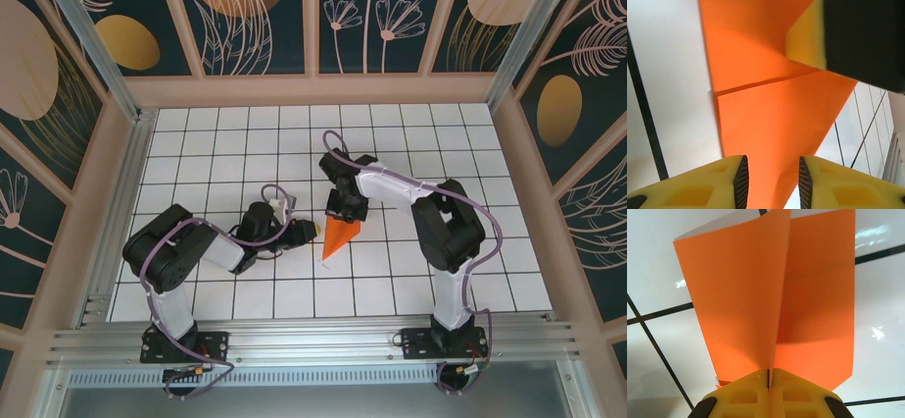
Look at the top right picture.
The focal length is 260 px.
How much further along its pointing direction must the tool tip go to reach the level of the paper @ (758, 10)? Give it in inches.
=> 3.9 inches
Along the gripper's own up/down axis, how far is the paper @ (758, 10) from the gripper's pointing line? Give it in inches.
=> up by 1.3 inches
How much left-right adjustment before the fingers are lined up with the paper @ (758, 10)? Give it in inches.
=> left by 0.4 inches
